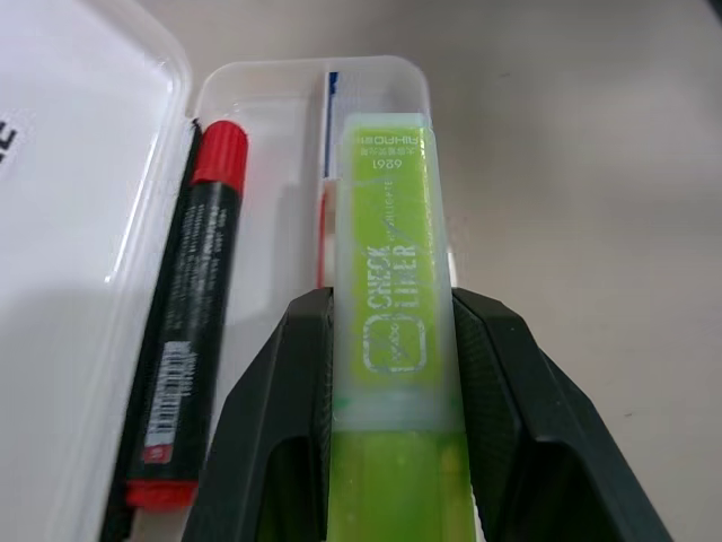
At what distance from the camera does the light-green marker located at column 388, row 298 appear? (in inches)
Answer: 3.5
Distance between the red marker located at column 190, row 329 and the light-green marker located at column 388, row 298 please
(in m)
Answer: 0.061
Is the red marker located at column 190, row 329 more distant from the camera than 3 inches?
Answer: yes
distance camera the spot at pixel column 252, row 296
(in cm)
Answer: 13.6
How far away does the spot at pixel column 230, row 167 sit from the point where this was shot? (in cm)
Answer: 14.8
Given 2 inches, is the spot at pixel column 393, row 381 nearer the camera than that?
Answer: no
